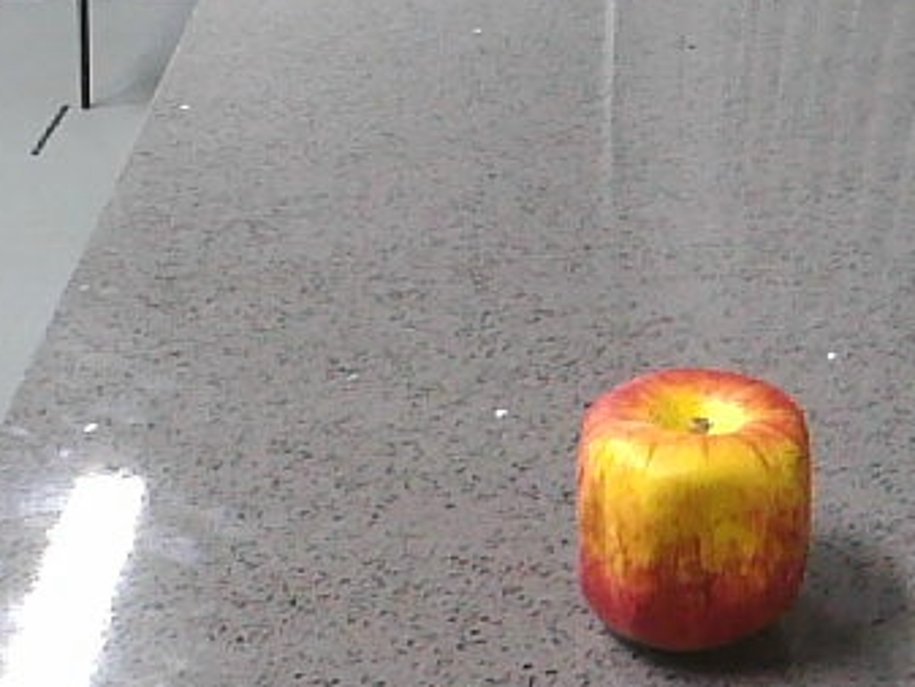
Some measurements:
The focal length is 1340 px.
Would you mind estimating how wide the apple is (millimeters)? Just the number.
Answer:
60
